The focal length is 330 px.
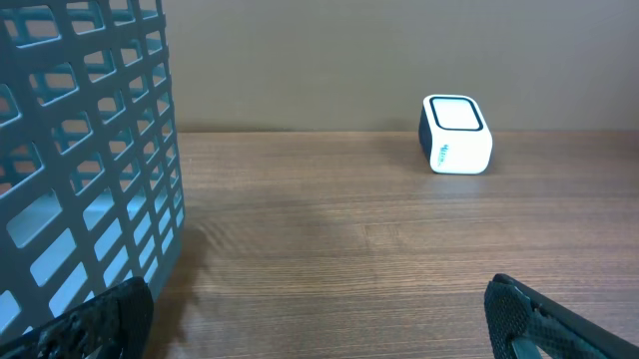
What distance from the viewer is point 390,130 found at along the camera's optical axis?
634 mm

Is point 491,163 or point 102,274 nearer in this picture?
point 102,274

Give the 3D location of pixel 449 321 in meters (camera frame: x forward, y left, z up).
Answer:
(0.281, -0.112, -0.124)

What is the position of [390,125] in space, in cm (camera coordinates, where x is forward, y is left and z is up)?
(63.3, -13.6, 10.7)

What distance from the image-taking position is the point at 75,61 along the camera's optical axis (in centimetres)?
14.8

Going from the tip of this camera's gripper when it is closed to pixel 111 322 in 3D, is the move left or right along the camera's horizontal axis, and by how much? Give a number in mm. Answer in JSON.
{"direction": "left", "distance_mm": 49}

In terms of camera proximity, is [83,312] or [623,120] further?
[623,120]

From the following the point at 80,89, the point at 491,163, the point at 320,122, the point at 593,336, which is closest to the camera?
the point at 593,336

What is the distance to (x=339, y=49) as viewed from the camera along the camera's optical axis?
0.551m

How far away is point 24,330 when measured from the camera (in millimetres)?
130

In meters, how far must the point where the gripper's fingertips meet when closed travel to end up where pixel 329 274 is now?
0.235

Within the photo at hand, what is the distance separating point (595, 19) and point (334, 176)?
528 mm

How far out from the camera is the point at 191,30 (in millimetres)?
519

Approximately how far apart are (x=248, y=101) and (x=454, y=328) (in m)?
0.484

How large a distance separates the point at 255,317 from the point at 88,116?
0.664 ft

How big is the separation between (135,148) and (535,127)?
2.360ft

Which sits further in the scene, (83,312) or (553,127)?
(553,127)

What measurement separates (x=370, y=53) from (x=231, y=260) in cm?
41.7

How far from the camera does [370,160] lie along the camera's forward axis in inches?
20.82

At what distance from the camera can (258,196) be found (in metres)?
0.434

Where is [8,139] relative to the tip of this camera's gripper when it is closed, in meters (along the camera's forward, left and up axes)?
(0.022, 0.113, 0.049)

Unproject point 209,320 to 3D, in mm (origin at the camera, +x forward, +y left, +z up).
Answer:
(277, 96, -121)

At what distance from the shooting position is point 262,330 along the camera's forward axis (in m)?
0.270

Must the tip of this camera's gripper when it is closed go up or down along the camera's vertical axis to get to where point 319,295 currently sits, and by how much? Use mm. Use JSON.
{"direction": "down", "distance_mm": 74}

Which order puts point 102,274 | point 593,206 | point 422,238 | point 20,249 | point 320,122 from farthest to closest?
1. point 320,122
2. point 593,206
3. point 422,238
4. point 102,274
5. point 20,249

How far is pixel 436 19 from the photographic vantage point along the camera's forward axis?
53.5cm

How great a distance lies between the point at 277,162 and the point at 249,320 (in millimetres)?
282
